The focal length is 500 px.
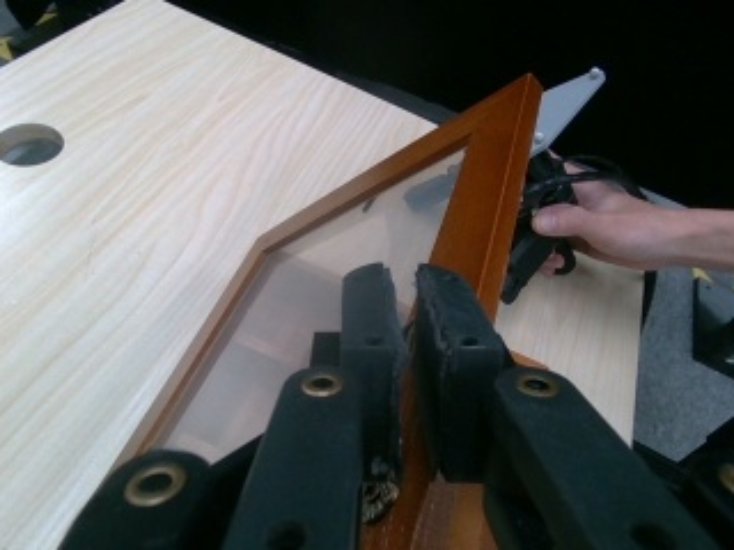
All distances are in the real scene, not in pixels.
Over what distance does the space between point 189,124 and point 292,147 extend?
94 millimetres

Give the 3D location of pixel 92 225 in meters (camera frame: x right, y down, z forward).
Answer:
(-0.202, -0.036, 0.359)

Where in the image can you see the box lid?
[492,186]

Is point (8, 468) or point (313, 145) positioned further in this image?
point (313, 145)

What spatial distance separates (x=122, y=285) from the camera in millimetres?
339

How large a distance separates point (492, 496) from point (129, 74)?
505 millimetres

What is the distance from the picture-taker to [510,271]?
354 millimetres

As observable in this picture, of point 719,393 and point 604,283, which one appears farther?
point 719,393

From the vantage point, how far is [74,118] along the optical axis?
41.3cm

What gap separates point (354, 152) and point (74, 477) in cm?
34.2

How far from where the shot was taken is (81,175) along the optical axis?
38.2cm

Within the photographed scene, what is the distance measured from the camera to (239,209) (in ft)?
1.32

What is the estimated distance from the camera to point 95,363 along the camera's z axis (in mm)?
305

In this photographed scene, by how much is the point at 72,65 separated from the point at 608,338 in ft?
1.75

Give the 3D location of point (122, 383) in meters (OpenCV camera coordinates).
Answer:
(-0.151, 0.067, 0.303)

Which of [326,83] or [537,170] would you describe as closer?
[537,170]

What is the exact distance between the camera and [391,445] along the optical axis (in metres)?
0.08

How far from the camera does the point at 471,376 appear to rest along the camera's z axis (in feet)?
0.25
